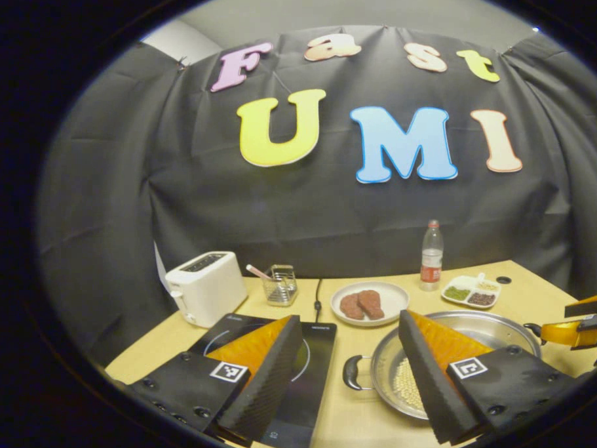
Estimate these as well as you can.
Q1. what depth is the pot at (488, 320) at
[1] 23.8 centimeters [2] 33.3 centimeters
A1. 1

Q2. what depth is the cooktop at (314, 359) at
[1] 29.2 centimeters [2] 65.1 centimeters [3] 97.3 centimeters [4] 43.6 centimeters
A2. 1

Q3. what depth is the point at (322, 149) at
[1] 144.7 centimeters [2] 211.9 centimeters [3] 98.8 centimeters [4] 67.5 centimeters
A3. 4

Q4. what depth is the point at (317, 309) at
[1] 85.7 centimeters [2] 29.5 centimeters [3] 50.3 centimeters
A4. 3

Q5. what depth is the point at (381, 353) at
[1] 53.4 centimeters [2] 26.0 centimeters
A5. 2

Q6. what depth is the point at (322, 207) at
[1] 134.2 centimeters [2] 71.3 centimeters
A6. 2

